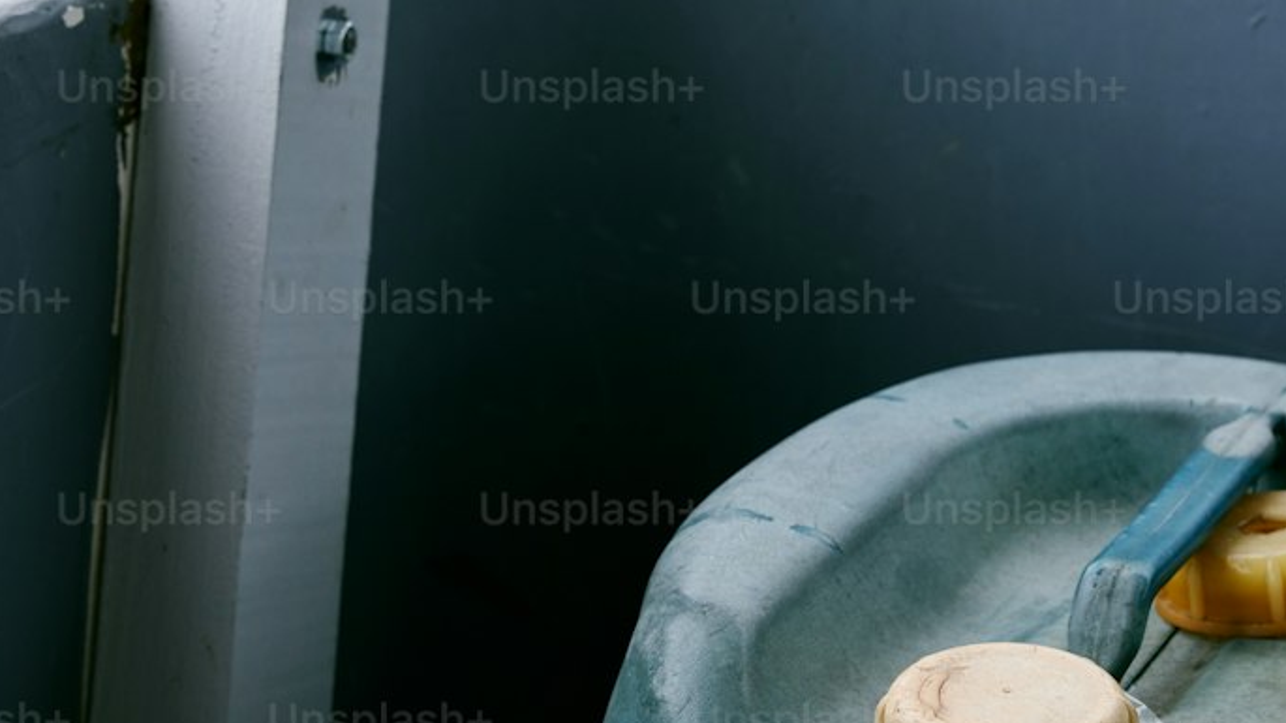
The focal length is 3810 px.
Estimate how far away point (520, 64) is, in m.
1.414
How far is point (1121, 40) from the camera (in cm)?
144.1
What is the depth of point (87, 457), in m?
1.137
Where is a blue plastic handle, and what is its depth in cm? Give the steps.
Position in the image: (1164, 539)
Edges: (1080, 652), (1262, 415)
Span in the image = √((1262 − 1080)² + (652 − 415)²) = 299 px
True span ≈ 8.6 cm
Distance from the camera = focal length × true span ÷ span in the image = 3810 × 8.6 ÷ 299 = 109.6 cm
